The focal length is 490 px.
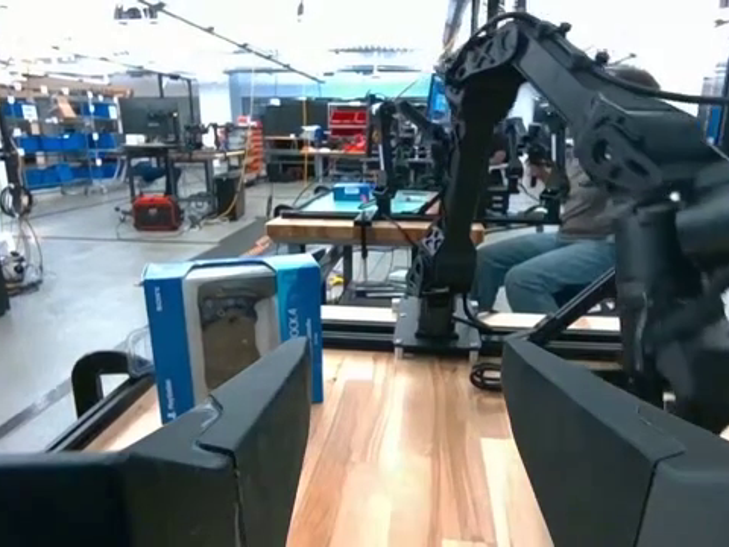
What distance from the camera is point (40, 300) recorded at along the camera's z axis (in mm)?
3042

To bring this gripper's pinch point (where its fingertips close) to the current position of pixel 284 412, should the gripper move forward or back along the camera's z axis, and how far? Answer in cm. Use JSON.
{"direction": "back", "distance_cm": 2.7}

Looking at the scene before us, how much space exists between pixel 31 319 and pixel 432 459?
2981mm

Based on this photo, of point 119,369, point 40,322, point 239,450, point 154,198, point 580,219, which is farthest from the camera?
point 154,198

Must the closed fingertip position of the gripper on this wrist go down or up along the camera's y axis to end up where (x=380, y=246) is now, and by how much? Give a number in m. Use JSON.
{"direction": "up", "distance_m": 0.108}

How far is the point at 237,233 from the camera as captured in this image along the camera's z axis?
175.07 inches

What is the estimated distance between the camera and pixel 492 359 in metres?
0.66

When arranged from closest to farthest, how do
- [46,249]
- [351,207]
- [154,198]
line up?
[351,207] < [46,249] < [154,198]

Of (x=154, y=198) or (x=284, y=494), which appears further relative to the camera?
(x=154, y=198)

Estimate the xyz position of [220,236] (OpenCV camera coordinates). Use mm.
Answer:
(-1277, -332, 4420)

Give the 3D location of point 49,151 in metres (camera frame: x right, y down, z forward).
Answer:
(-3.125, -1.214, 4.915)

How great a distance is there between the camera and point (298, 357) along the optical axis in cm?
9.2

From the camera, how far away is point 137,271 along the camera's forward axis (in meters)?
3.58

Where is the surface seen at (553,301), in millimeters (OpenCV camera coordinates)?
(607, 90, 1561)

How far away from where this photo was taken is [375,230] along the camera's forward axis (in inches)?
63.81

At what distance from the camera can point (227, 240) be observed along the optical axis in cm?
422.7

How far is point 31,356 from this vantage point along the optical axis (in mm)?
2326

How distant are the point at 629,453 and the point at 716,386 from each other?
1.013ft

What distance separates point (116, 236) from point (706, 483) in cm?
508.1

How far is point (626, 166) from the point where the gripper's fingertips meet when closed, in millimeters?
314

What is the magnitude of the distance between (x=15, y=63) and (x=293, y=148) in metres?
2.72

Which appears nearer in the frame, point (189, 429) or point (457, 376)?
point (189, 429)

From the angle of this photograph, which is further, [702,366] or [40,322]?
[40,322]

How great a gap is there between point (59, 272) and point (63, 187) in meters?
2.15

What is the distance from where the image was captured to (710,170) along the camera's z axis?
0.32 meters

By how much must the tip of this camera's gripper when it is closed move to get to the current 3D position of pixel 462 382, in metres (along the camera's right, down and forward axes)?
(0.111, 0.117, 0.507)

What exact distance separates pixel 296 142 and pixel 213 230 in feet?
3.88
